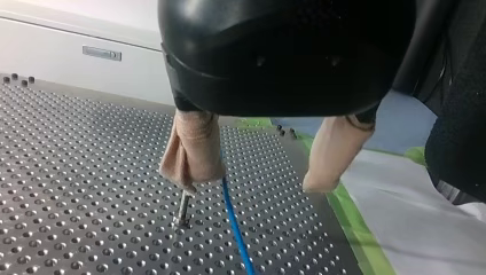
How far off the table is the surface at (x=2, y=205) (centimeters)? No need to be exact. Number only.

0

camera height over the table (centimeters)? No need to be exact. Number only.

22

